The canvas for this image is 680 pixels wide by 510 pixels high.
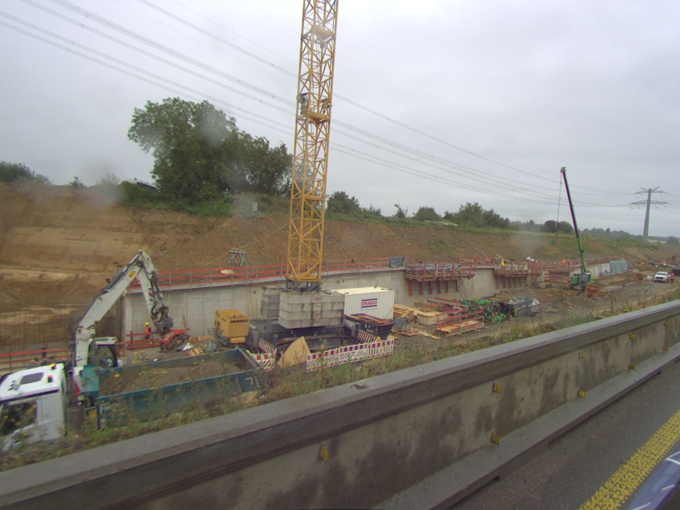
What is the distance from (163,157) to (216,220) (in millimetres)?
12029

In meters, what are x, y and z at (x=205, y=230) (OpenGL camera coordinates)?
(-15.73, 2.77, -49.42)

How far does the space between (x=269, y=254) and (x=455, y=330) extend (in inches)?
800

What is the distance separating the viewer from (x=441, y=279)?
1971 inches

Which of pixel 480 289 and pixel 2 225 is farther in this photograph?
pixel 480 289

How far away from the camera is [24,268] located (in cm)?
4339

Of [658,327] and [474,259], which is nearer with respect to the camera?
[658,327]

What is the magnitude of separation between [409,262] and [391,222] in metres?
12.4

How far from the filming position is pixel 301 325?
25.2 metres

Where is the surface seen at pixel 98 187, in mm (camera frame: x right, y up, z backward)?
(-30150, 8151, -52756)

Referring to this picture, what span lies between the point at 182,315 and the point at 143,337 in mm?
3129

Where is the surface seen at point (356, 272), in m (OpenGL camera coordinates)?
(1.81, -1.81, -44.65)

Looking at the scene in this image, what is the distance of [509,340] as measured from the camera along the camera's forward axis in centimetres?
3116

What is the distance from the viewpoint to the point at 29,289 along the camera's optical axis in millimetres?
40145

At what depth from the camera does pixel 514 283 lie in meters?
65.6

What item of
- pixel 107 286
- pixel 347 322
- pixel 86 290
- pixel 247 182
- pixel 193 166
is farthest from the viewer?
pixel 247 182

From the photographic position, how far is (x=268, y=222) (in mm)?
48794

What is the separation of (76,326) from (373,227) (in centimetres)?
4523

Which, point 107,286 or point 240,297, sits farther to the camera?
point 240,297

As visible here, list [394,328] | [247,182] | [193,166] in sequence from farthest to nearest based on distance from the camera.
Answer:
[247,182] → [193,166] → [394,328]

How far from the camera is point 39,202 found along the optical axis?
166 feet

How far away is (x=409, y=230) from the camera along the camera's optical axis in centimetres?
6419

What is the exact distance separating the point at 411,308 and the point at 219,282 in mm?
18096
